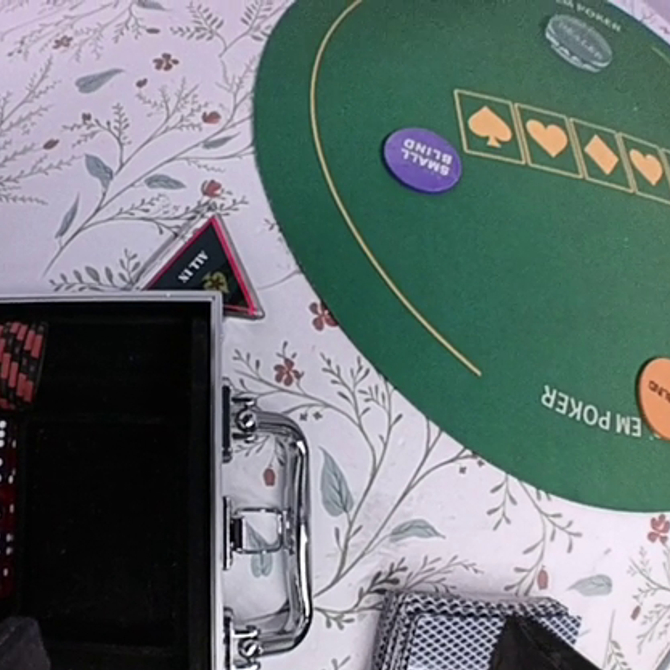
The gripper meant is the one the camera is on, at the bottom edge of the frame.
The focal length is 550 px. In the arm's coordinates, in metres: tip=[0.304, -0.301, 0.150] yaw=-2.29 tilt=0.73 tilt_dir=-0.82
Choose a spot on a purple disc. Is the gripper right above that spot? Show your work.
Purple disc: pixel (421, 159)
Spot straight below the gripper: (244, 585)
Gap right in the picture ≈ 0.100 m
Gap up in the picture ≈ 0.226 m
Picture right, in the arm's axes = (cos(yaw), sin(yaw)) = (cos(-2.29), sin(-2.29)) = (-0.659, -0.752)
Picture up, in the arm's axes = (-sin(yaw), cos(yaw)) = (0.752, -0.659)
Move = gap right × picture right + gap up × picture up = 0.100 × (-0.659, -0.752) + 0.226 × (0.752, -0.659) = (0.104, -0.224) m
Target = tip + move = (0.304, -0.301) + (0.104, -0.224) = (0.408, -0.525) m
Length of the move = √(0.104² + (-0.224)²) = 0.247 m
Lined up (within 0.02 m)? 0.247 ≥ 0.02, so no
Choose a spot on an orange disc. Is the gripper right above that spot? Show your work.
Orange disc: pixel (667, 397)
Spot straight below the gripper: (244, 585)
Gap right in the picture ≈ 0.248 m
Gap up in the picture ≈ 0.086 m
Picture right, in the arm's axes = (cos(yaw), sin(yaw)) = (cos(-2.29), sin(-2.29)) = (-0.659, -0.752)
Picture up, in the arm's axes = (-sin(yaw), cos(yaw)) = (0.752, -0.659)
Move = gap right × picture right + gap up × picture up = 0.248 × (-0.659, -0.752) + 0.086 × (0.752, -0.659) = (-0.099, -0.243) m
Target = tip + move = (0.304, -0.301) + (-0.099, -0.243) = (0.205, -0.544) m
Length of the move = √((-0.099)² + (-0.243)²) = 0.262 m
Lined up (within 0.02 m)? 0.262 ≥ 0.02, so no
